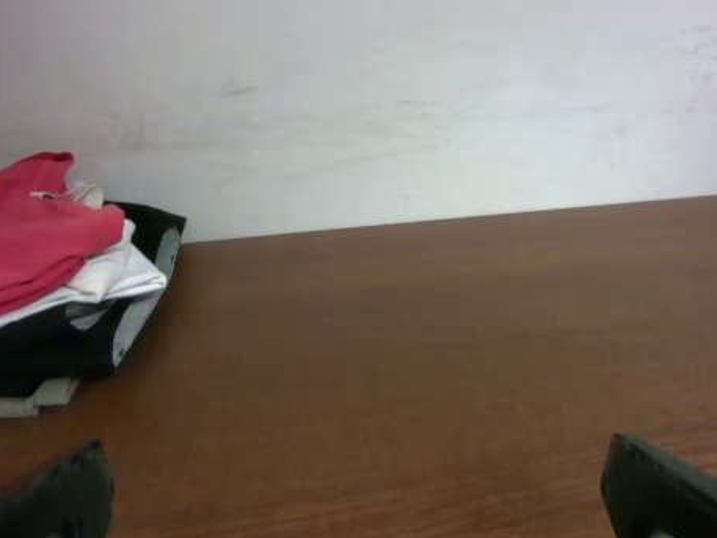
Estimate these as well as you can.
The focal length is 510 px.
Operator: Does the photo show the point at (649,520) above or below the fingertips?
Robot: In the photo, the point at (649,520) is below the fingertips.
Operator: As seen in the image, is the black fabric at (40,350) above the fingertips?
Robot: Yes.
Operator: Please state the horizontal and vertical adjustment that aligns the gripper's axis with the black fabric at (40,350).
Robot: Move the gripper 22.8 centimeters left and 12.8 centimeters down.
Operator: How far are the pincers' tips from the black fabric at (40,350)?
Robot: Close to 34.7 centimeters.
